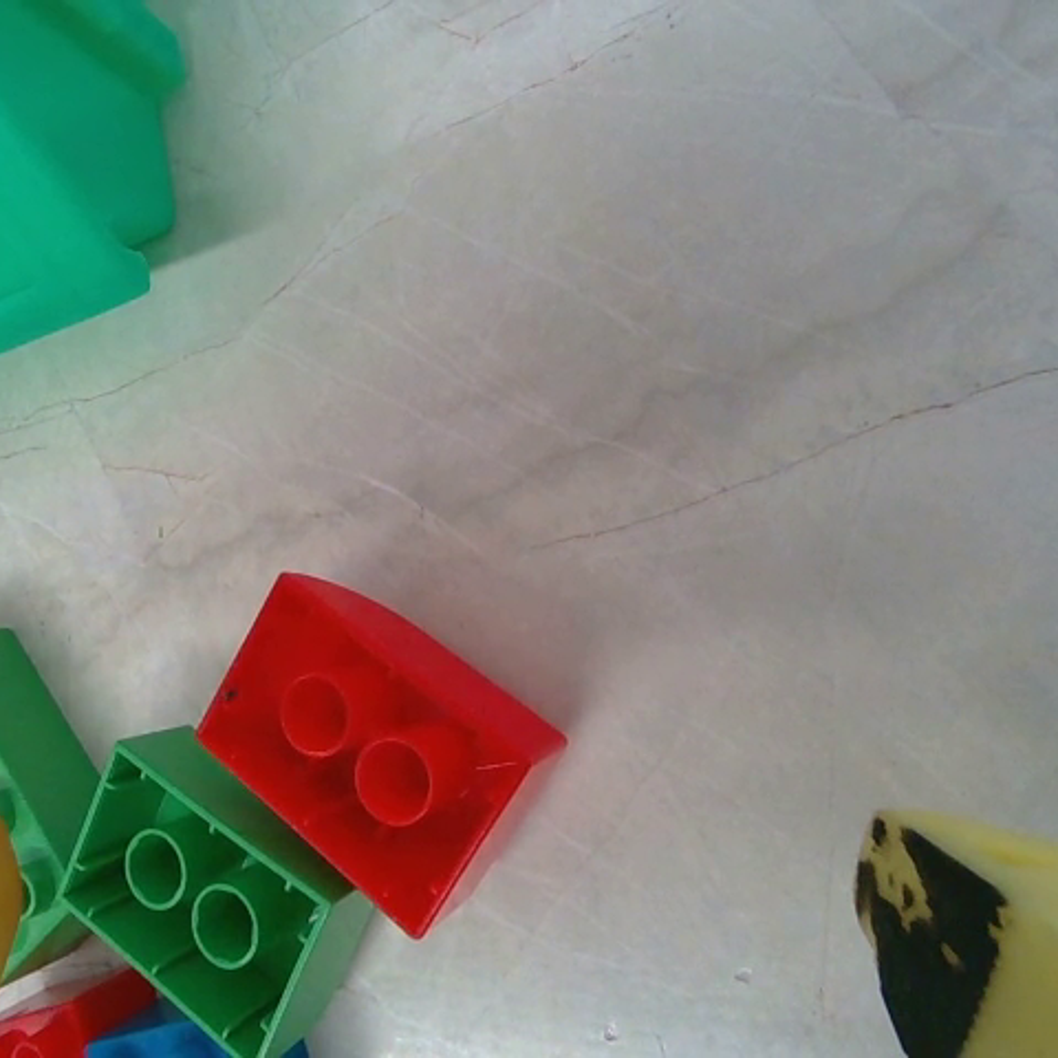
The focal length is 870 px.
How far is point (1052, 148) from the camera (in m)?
0.113
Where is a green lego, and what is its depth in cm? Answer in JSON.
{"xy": [190, 876], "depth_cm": 14.0}
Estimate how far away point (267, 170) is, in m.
0.168
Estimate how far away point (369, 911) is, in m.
0.146
